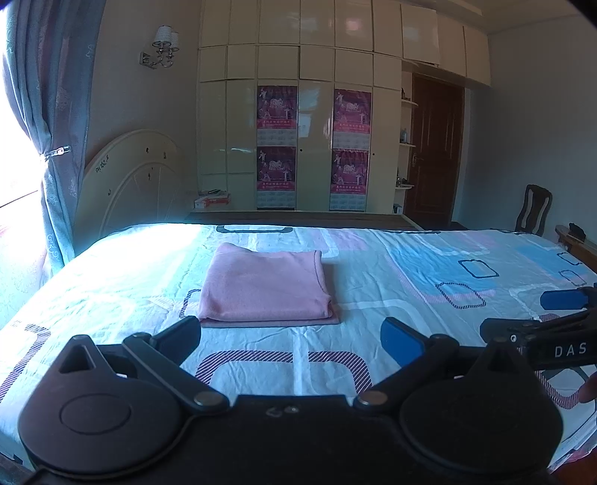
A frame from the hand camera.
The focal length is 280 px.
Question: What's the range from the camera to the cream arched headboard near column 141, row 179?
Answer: 138cm from the camera.

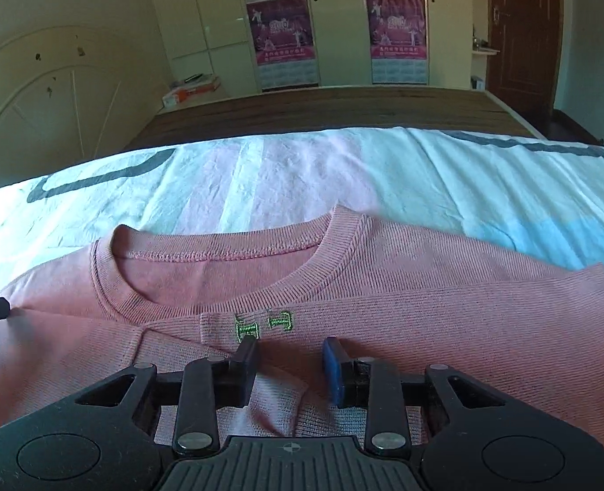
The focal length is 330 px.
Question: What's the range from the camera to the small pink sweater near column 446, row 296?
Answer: 16cm from the camera.

